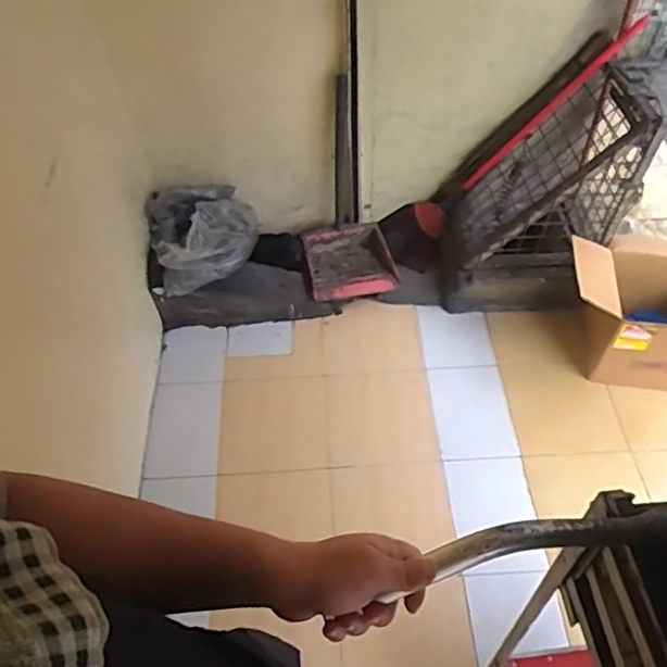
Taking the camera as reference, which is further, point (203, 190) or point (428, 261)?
point (428, 261)

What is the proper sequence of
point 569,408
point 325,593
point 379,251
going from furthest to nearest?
point 379,251 > point 569,408 > point 325,593

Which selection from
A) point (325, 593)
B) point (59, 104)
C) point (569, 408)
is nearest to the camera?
point (325, 593)

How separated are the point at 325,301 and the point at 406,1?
0.83m

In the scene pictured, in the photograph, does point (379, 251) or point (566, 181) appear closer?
point (566, 181)

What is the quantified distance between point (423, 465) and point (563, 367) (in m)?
0.55

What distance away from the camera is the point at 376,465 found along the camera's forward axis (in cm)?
162.3

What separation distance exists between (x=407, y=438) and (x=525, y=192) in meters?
0.81

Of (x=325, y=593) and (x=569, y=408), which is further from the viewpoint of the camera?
(x=569, y=408)

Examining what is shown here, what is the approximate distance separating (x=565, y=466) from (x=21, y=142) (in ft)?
4.81

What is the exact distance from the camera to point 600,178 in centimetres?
169.6

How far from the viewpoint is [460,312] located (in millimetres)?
1899

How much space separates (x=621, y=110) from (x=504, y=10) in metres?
0.41

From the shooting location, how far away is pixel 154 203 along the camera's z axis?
1723 millimetres

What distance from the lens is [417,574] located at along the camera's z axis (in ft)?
1.72

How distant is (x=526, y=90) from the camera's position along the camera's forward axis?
1.79m

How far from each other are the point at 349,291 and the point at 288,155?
1.426ft

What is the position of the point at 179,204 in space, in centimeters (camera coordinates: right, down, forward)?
(-43.2, -36.2, 175.2)

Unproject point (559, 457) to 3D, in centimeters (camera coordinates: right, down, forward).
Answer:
(61.0, 33.5, 167.8)

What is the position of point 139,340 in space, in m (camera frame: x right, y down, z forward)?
(-0.511, 0.019, 1.644)

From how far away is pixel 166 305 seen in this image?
1788 millimetres

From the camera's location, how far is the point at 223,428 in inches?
66.98

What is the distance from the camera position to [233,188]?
1840 millimetres
